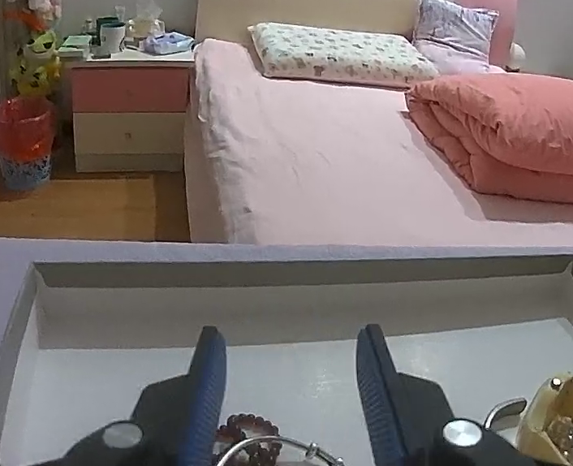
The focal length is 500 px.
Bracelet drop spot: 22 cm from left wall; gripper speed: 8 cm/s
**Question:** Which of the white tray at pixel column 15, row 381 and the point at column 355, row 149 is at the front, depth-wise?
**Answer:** The white tray at pixel column 15, row 381.

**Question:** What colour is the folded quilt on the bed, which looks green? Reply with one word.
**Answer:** Pink

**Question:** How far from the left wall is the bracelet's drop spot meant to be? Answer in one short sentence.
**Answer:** The bracelet's drop spot is meant to be 22 cm from the left wall.

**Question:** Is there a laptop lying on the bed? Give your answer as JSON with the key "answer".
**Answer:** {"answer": "no"}

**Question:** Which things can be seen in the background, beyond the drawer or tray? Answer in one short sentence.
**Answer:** There is a bed with pillows and a folded quilt, a bedside cabinet with items on top, and a bin-like container on the floor.

